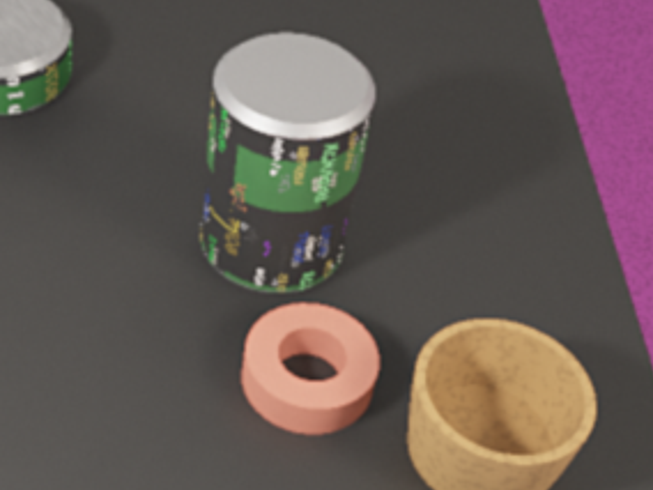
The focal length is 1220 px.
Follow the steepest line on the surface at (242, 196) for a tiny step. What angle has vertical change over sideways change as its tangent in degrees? 90
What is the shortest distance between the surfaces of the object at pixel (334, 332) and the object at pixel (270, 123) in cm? 2.1
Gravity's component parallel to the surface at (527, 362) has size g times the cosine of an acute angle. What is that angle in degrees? 6
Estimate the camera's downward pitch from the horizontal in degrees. 45
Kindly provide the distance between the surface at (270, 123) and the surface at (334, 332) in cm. 10.6
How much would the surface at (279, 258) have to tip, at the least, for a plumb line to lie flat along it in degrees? 0
